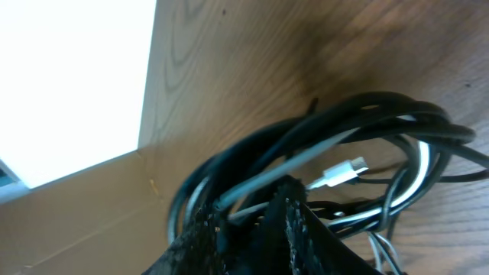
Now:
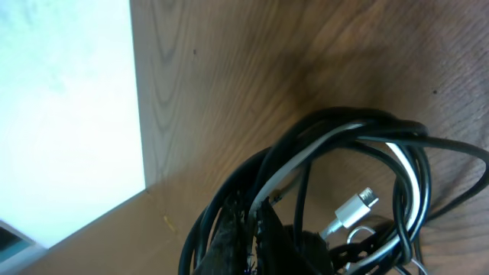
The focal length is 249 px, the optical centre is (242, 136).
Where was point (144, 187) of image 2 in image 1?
[135, 147]
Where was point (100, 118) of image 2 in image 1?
[108, 66]
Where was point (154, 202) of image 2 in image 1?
[143, 164]
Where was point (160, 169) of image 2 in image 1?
[157, 130]
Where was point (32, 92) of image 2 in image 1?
[45, 21]
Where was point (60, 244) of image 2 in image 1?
[43, 187]
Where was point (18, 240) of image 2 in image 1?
[3, 175]
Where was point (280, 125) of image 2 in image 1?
[297, 100]
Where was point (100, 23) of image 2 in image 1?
out of view
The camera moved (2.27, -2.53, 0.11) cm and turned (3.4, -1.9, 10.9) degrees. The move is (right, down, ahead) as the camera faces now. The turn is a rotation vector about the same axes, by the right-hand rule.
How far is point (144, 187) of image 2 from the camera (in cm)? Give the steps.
Same point in image 1: (135, 147)
Lens distortion: small
Without the rotation = (135, 147) rotated by (-3.4, 1.9, -10.9) degrees = (149, 181)
Disparity in y = 181 − 187 = -6 px, too small to triangulate
Estimated depth ≈ 94.2 cm
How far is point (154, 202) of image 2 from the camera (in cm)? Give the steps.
Same point in image 1: (143, 164)
Lens distortion: small
Without the rotation = (143, 164) rotated by (-3.4, 1.9, -10.9) degrees = (160, 196)
Disparity in x = 160 − 154 = 6 px, too small to triangulate
Estimated depth ≈ 94.5 cm
